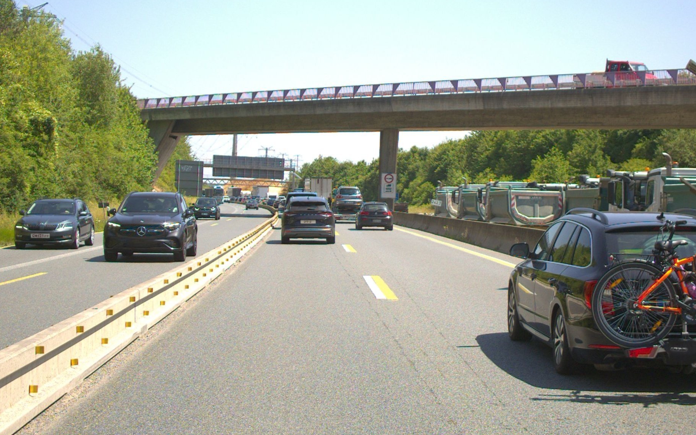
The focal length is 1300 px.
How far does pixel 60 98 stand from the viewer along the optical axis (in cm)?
7051

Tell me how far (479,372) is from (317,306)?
6.81m

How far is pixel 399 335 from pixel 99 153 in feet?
189

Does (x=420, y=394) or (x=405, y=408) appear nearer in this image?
(x=405, y=408)

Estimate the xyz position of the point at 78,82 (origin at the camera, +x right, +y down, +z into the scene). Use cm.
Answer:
(-1529, -758, 7381)

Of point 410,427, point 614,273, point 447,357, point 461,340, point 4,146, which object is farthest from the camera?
point 4,146

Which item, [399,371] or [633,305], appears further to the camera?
[399,371]

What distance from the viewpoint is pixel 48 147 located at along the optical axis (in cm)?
5894

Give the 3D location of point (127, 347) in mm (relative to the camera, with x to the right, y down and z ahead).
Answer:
(-2071, 1210, 12228)

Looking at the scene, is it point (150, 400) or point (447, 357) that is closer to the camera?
point (150, 400)

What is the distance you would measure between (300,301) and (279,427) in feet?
33.6

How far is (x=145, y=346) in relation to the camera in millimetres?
13124

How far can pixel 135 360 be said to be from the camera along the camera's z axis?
1206cm

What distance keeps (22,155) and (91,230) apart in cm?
1539

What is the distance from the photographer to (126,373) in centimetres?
1124

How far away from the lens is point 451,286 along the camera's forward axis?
2295 centimetres

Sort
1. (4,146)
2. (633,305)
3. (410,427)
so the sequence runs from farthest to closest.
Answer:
(4,146), (633,305), (410,427)

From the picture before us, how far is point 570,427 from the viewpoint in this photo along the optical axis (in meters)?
8.87

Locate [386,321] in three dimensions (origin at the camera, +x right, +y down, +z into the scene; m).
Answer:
(0.48, 1.28, 16.16)

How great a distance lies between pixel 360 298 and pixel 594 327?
9.82 meters

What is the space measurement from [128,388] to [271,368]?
160 centimetres

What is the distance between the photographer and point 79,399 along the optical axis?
967 cm

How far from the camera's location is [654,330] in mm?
9809
